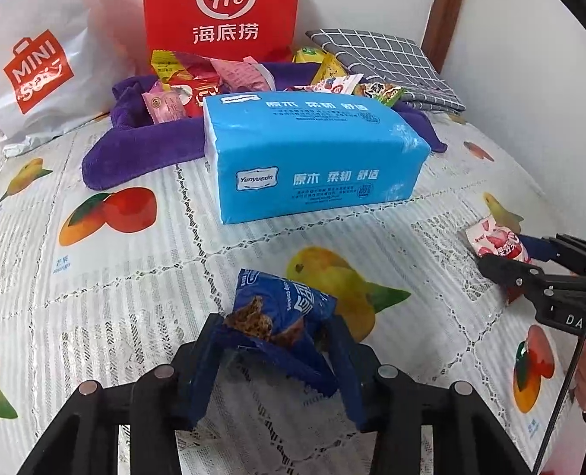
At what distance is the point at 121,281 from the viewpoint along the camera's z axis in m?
0.128

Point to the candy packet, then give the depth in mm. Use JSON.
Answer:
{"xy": [491, 239], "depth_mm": 171}

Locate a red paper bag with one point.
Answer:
(221, 2)

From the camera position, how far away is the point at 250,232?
0.164 metres

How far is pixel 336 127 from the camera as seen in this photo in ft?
0.499

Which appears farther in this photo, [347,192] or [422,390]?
[347,192]

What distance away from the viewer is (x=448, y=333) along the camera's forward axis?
0.131 meters

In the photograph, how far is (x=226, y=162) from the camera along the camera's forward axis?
0.434 feet

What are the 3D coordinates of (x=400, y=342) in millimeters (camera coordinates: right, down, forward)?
(59, 55, 126)

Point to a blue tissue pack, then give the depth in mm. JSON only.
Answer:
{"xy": [314, 157], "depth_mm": 151}

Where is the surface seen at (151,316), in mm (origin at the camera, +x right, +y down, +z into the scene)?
(-72, 40, 119)

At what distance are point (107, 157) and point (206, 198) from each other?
9.3 centimetres

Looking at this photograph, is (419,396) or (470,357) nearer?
(419,396)

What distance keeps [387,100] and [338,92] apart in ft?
0.253

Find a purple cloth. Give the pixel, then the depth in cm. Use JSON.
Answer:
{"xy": [141, 149], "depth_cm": 17.8}

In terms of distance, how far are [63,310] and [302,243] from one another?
15.5cm

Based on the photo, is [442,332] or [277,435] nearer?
[277,435]

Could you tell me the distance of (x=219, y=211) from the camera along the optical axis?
0.157 metres

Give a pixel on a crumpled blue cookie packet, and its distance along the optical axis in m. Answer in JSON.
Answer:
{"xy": [280, 304], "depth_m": 0.114}

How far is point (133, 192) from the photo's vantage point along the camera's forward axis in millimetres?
176

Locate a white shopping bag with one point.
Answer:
[38, 71]

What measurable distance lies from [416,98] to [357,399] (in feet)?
1.533

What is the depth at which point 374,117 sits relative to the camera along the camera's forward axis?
17.3 cm
